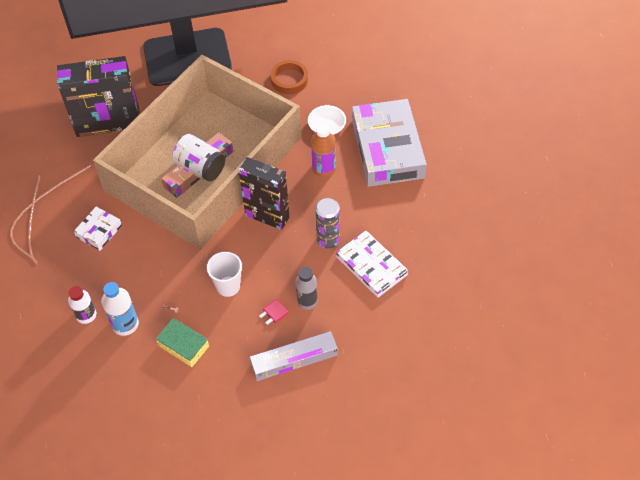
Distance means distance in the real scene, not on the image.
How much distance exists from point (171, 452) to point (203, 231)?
0.51 meters

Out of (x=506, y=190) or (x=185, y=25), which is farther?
(x=185, y=25)

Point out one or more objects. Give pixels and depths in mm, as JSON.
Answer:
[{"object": "monitor", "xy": [164, 48], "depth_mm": 2542}]

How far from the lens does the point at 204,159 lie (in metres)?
2.25

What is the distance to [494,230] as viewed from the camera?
2.22 m

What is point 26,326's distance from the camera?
2.10 m

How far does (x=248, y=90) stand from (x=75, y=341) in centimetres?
73.7

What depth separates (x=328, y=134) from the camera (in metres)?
2.21

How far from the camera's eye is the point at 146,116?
2.28m

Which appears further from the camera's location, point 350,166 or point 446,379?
point 350,166

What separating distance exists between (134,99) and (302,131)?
420mm

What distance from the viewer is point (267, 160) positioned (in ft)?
7.46

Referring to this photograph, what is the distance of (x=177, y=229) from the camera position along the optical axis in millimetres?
2199

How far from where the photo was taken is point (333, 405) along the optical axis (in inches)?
78.25

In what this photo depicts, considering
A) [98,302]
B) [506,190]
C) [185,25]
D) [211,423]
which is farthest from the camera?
[185,25]

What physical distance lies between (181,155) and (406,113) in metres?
0.56

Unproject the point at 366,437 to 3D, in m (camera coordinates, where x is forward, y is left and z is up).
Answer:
(1.948, -0.095, -0.403)

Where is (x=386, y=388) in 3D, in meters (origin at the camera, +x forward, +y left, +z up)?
(2.006, -0.140, -0.312)
